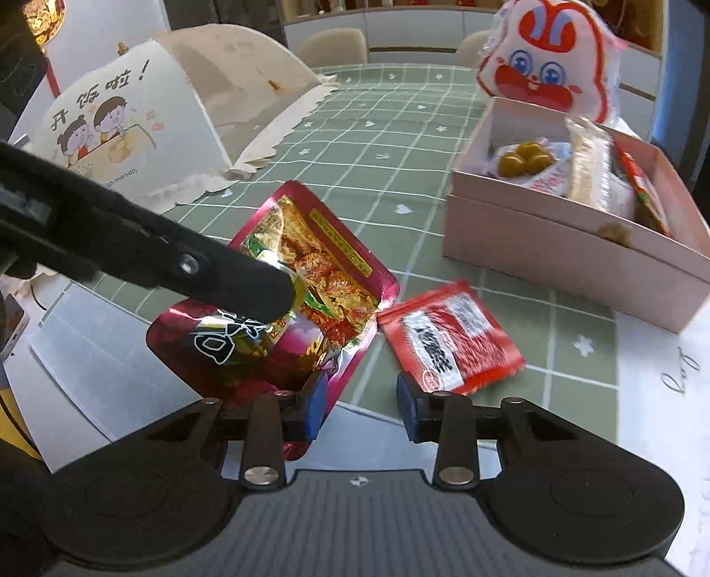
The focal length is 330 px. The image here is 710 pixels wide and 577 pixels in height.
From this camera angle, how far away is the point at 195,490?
47mm

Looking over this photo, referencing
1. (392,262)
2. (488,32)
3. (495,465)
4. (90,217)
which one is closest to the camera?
(90,217)

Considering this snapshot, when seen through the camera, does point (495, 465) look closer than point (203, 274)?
No

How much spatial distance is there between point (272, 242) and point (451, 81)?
23.47 inches

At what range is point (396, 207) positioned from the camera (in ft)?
0.893

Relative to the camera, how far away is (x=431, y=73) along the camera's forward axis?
54.6cm

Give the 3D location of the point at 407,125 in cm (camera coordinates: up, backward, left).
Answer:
(23.4, -39.9, -6.5)

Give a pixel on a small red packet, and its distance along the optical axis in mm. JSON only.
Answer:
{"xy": [448, 341], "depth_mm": 176}

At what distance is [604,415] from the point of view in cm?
13.7

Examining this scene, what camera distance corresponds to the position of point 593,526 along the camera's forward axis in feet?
0.111

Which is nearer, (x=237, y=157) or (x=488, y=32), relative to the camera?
(x=237, y=157)

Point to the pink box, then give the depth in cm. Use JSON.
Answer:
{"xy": [555, 261], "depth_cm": 18.1}

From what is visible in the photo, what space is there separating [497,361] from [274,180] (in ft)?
0.941

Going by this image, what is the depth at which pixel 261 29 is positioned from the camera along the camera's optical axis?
1.276 m

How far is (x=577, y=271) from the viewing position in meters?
0.176

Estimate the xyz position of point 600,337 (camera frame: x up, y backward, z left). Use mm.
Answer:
(-24, -167, -151)

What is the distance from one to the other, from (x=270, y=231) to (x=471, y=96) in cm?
51.1

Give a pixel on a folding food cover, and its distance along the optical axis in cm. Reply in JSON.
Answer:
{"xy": [133, 133], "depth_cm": 31.0}

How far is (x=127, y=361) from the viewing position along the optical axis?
20.1 cm

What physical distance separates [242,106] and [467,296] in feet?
1.745
